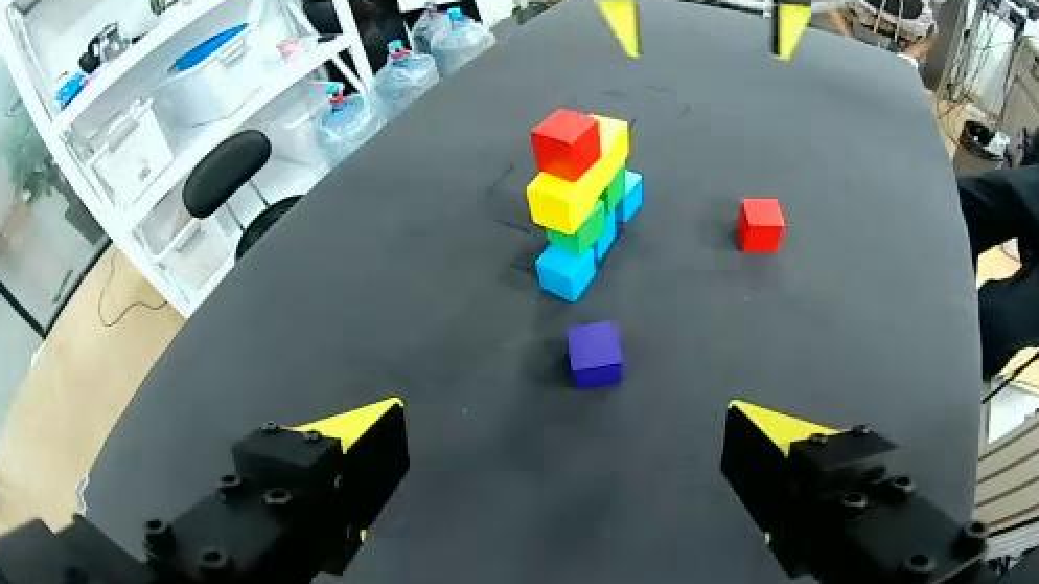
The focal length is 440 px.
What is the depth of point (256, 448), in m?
0.063
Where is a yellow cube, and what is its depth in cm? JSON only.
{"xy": [559, 204], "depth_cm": 26.3}
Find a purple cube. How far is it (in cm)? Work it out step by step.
Pixel: (592, 342)
Edges: (595, 323), (595, 386)
Size in the image = 386 − 323 = 63 px
True size ≈ 3.9 cm
Distance = focal length × true size / size in the image = 440 × 3.9 / 63 = 27.2 cm
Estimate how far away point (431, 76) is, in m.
1.593
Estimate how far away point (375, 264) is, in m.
0.360
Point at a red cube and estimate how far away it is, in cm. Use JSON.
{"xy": [565, 141], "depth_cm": 24.5}
